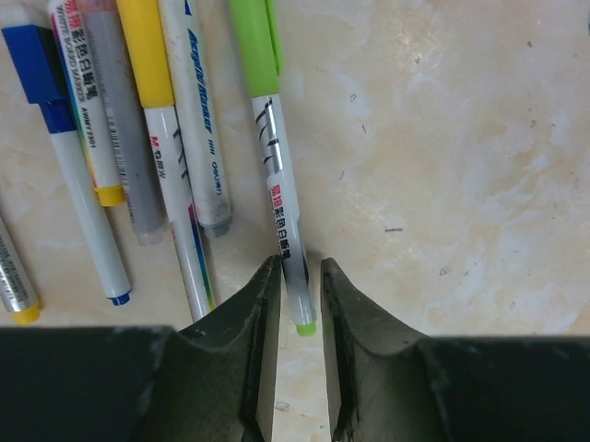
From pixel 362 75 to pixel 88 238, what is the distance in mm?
122

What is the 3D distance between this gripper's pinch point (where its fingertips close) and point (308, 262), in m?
0.006

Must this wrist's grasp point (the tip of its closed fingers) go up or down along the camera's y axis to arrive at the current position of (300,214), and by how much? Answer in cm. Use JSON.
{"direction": "up", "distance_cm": 2.2}

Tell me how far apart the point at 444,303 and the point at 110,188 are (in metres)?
0.148

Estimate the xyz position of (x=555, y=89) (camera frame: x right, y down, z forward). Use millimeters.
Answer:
(97, -50, 135)

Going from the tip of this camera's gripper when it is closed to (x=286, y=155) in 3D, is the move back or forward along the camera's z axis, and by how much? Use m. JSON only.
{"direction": "back", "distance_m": 0.022}

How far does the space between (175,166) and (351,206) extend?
6.9 centimetres

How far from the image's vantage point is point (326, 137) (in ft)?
0.452

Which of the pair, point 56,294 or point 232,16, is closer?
point 232,16

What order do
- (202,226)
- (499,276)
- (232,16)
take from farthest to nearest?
(499,276) > (202,226) > (232,16)

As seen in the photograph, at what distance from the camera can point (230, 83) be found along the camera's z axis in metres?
0.130

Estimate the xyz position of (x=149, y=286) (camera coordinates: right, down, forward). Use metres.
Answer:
(-0.065, 0.028, 0.156)

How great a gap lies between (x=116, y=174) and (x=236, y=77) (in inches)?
2.21

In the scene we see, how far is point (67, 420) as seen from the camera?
1.17 inches

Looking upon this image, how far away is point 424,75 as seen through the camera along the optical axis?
0.131m

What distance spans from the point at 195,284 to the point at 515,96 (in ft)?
0.471

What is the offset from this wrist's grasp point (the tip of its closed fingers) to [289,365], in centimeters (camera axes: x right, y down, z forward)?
(-0.6, 5.0, 2.3)

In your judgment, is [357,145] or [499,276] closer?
[357,145]

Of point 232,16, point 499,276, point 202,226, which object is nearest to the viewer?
point 232,16

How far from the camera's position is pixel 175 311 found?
0.526 feet

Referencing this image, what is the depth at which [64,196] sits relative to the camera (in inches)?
5.59

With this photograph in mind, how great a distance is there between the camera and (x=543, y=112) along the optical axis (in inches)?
5.40

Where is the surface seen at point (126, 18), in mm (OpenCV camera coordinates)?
(-54, -64, 112)

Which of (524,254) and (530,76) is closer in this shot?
(530,76)

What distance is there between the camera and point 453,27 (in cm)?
12.7

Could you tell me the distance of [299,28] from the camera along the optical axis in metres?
0.125
